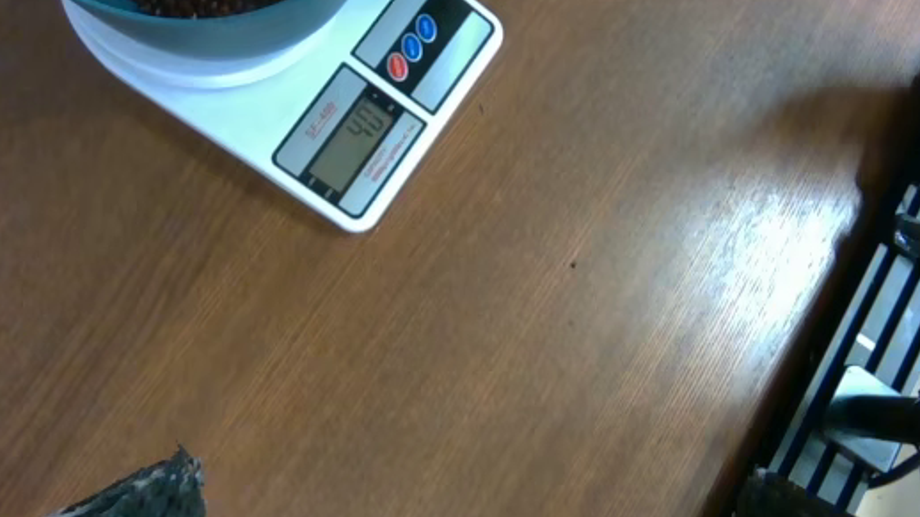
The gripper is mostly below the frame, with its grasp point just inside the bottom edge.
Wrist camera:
In the wrist camera image, the vertical offset of the scale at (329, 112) from the gripper's pointing line is 2cm up.
Compared with the jaws, the scale is off to the left.
The forward offset of the scale from the gripper's fingertips along the gripper's axis is 25cm.
